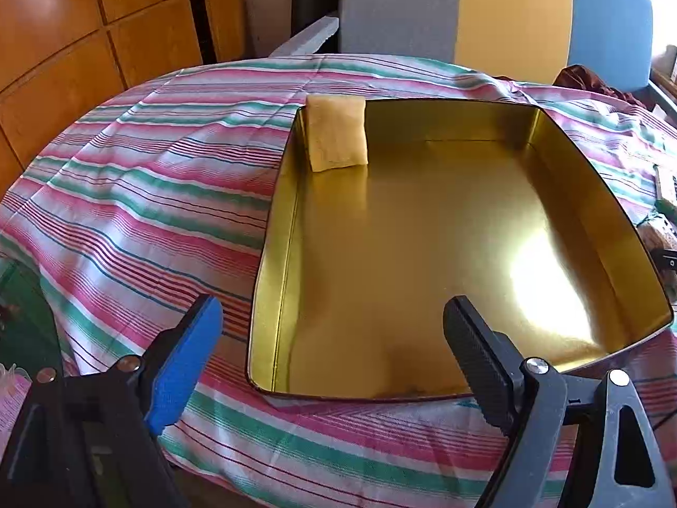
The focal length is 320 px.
A card covers exactly one half of the image, right or left. Which half must it be if the part of the gold box located at [478, 199] is hidden?
1: right
2: left

1

Is a leftward sweep from the image centre the one that risks meeting the gold box located at [478, 199]?
1: no
2: yes

1

